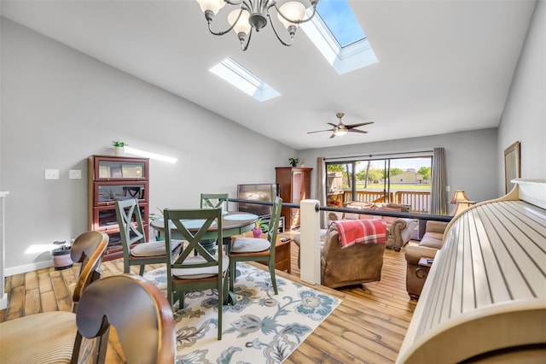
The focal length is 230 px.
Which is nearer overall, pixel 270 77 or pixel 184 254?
pixel 184 254

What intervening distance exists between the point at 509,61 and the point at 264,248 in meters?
3.31

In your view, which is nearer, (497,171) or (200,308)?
(200,308)

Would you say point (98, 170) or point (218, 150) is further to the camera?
point (218, 150)

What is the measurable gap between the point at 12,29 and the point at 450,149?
7.58 metres

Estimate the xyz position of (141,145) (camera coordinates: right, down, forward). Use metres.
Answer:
(-2.27, -0.62, 3.91)

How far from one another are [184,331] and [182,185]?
320 centimetres

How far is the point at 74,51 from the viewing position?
327cm

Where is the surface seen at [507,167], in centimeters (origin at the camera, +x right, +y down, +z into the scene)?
(326, -20, 316)

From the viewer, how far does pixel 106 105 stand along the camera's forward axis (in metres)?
3.53

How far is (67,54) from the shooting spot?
10.5 ft

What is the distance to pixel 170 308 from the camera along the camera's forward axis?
420 millimetres

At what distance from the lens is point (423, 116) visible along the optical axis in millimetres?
4145

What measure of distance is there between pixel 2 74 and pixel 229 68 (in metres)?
2.83

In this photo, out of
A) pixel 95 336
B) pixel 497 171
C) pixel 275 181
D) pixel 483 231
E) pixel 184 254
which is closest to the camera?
pixel 95 336

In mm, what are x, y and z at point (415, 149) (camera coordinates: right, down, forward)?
(3420, -786, 5438)

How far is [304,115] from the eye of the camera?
466cm

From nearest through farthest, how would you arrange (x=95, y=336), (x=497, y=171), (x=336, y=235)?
(x=95, y=336) < (x=336, y=235) < (x=497, y=171)

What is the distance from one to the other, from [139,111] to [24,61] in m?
1.37

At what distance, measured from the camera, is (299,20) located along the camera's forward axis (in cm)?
160

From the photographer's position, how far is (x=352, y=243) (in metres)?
2.61

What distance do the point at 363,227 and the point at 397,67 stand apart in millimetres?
1999

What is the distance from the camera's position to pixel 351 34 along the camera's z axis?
9.24 ft
